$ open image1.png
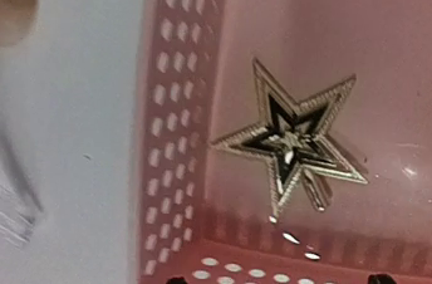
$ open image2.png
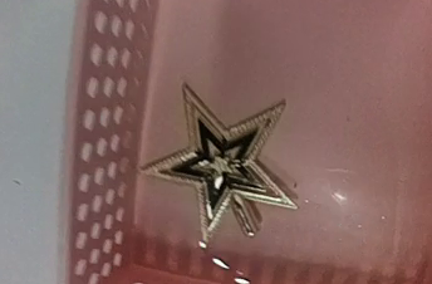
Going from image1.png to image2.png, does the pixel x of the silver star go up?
no
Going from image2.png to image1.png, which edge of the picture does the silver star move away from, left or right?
left
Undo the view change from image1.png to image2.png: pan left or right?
left
